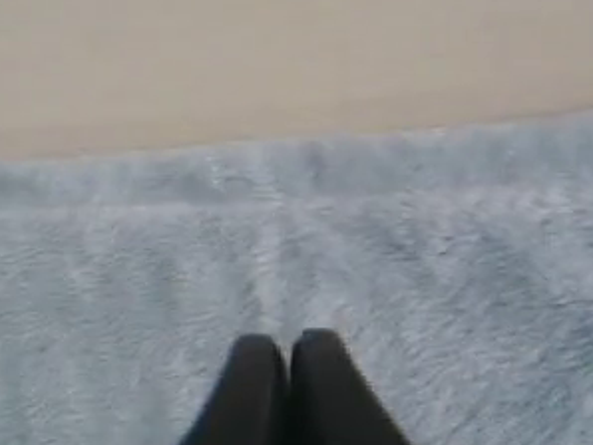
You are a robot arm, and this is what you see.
please estimate depth for pixel (x=229, y=382)
103 millimeters
I'd like the distance from the camera to pixel (x=237, y=128).
304 millimeters
What's the range from the camera to pixel (x=170, y=388)?
301 millimeters
Compute the norm of the vector from pixel (x=261, y=390) to pixel (x=508, y=148).
181 millimeters
